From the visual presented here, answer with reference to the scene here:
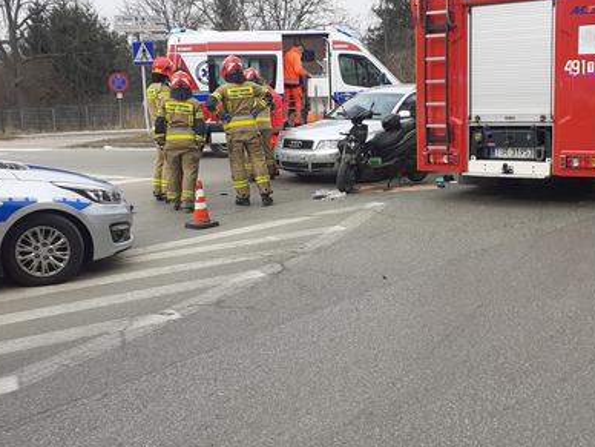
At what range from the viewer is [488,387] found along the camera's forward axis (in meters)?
4.50

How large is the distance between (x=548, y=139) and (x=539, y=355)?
18.7 ft

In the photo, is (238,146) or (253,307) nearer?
(253,307)

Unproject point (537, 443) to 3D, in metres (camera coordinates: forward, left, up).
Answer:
(3.82, -1.11, -1.02)

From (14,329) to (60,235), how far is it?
1.51 metres

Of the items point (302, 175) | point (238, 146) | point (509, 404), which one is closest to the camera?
point (509, 404)

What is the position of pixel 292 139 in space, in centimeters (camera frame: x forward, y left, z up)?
(1358, 8, 137)

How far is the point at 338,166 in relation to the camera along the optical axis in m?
12.8

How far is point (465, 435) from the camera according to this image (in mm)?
3939

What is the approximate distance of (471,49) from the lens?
10487mm

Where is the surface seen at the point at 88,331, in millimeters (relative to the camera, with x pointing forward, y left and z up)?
(5941, 1465, -753)

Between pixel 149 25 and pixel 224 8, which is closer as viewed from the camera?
pixel 149 25

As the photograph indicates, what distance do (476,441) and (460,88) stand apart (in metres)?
7.39

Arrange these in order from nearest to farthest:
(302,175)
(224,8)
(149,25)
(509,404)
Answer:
(509,404)
(302,175)
(149,25)
(224,8)

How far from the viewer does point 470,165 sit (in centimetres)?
1066

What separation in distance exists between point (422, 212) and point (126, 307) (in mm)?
4739

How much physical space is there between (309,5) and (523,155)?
46.2 m

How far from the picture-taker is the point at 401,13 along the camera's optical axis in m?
58.8

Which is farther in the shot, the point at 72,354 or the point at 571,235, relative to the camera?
the point at 571,235

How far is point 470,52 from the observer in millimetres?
10495

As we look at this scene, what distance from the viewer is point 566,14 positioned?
9.70m

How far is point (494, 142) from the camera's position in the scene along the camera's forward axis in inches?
415

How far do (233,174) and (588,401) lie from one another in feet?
25.0
